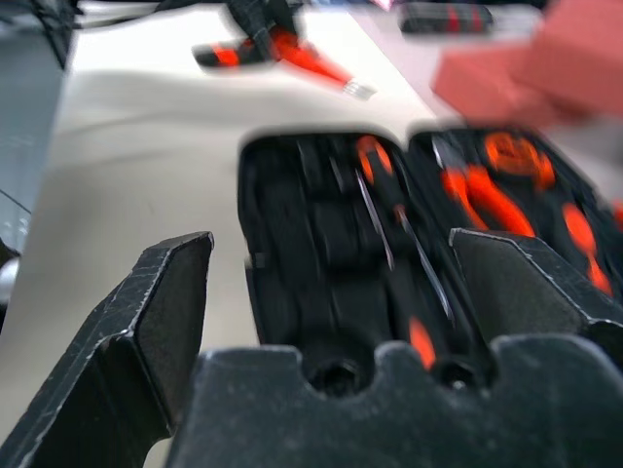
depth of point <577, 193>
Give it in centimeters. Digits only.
29.2

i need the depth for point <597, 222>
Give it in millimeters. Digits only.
273

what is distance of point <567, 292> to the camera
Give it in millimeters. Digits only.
61

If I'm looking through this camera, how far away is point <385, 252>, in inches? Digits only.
9.8

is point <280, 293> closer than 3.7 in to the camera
No

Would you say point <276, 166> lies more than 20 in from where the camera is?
No

